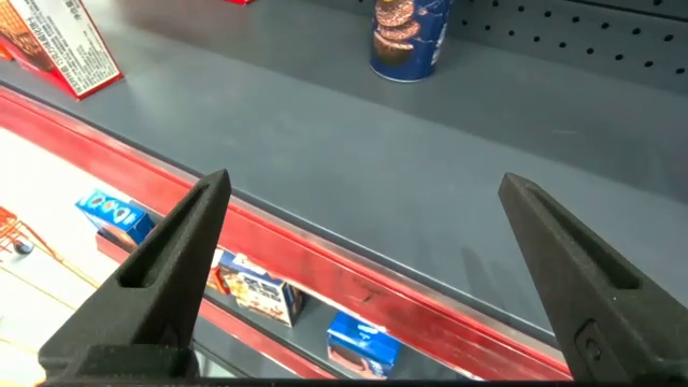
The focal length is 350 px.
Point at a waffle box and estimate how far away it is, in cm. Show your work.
Pixel: (263, 295)
Edge pixels: (220, 266), (297, 315)
Size in the image = sqrt((297 - 220)**2 + (315 - 266)**2) = 91 px
Physical size ~ 14.7 cm
Distance from the camera = focal length * physical size / size in the image = 350 * 14.7 / 91 = 56.5 cm
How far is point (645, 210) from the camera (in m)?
0.29
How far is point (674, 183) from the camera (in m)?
0.30
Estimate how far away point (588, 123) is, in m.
0.35
